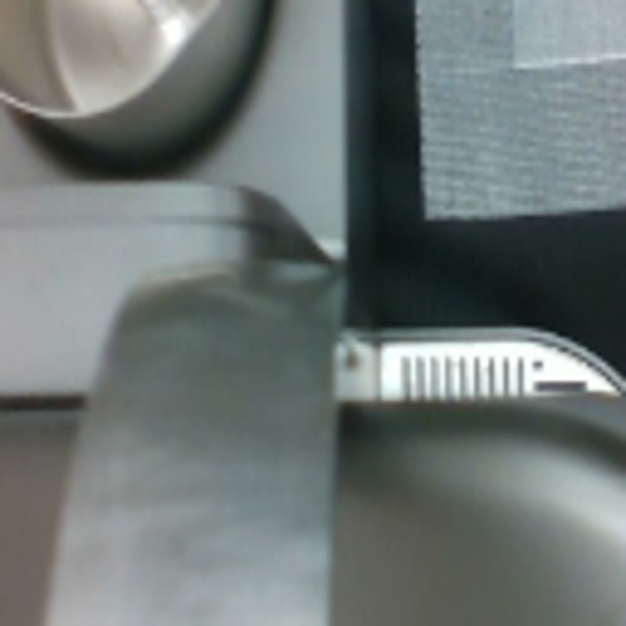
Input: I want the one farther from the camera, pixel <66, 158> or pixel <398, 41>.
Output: pixel <398, 41>
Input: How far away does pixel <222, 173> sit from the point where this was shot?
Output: around 375 millimeters
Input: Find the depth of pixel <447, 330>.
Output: around 479 millimeters
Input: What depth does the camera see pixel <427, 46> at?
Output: around 505 millimeters
